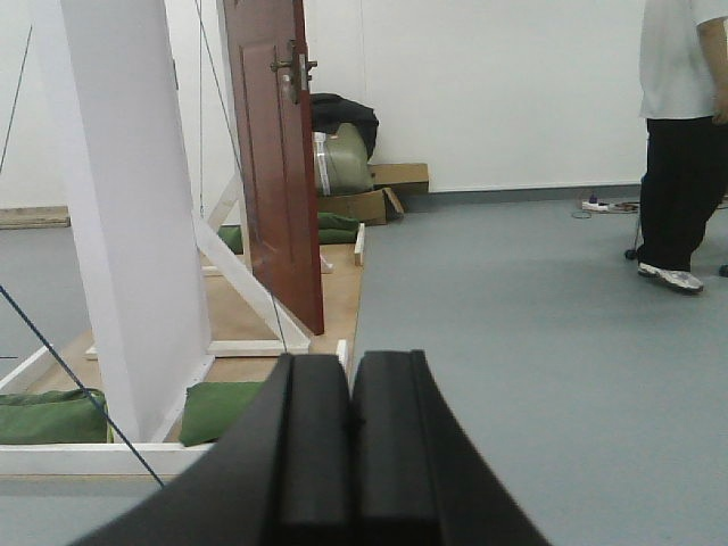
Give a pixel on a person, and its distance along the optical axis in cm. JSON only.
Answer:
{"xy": [683, 138], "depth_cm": 235.6}

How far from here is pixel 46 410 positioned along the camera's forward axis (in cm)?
159.0

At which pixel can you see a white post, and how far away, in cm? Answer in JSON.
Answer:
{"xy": [120, 206], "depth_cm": 147.0}

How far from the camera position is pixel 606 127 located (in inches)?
164.96

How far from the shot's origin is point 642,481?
55.23 inches

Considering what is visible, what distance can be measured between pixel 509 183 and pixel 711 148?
2.063 m

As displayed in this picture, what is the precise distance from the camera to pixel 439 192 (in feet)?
14.468

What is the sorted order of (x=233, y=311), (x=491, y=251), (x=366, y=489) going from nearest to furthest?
(x=366, y=489) → (x=233, y=311) → (x=491, y=251)

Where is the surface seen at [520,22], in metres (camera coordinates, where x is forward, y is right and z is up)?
(3.981, 1.181, 1.586)

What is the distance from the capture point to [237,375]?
1976 millimetres

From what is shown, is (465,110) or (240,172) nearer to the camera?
(240,172)

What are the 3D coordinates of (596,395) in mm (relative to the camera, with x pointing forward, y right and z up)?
(1785, 768, -462)

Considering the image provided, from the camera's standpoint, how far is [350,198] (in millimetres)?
3865

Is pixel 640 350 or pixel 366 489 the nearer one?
pixel 366 489

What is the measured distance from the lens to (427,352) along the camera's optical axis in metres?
2.068

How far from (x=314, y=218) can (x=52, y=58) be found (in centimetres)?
105.6

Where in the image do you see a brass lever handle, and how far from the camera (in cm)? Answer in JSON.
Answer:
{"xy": [292, 69], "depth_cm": 198.8}

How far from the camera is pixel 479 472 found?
0.273 feet

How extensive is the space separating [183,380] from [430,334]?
0.954 metres

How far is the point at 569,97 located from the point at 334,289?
2.519 m

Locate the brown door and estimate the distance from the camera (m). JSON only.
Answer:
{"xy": [275, 159], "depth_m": 2.340}
